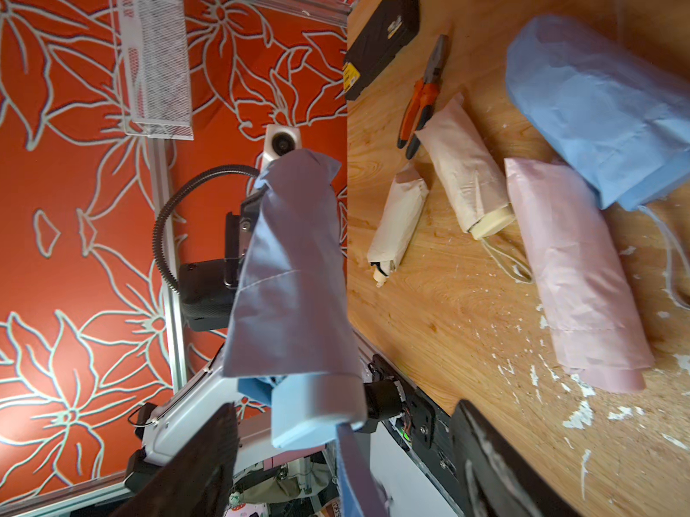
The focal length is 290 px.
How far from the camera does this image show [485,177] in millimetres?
318

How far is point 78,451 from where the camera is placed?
2.144ft

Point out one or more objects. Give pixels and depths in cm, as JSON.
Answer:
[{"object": "light blue sleeve", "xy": [291, 268], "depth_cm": 14.1}]

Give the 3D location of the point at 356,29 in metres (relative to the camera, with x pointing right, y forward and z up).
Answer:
(0.027, 0.642, 0.481)

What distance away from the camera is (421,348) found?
0.507 meters

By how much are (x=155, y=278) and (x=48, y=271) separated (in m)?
0.181

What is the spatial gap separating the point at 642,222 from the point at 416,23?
0.407 m

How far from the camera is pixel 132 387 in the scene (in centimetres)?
67.3

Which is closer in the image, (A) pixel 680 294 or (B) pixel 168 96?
(A) pixel 680 294

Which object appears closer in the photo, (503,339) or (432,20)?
(503,339)

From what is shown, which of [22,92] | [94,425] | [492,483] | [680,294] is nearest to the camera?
[492,483]

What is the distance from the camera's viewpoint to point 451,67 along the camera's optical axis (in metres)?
0.398

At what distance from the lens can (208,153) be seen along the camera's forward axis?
2.150 feet

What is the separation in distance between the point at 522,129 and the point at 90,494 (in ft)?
3.445

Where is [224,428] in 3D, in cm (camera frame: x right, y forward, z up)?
(-3.4, 8.3, -4.5)

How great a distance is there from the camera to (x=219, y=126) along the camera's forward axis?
2.151ft

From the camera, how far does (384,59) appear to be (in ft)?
1.714

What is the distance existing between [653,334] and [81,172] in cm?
86.5
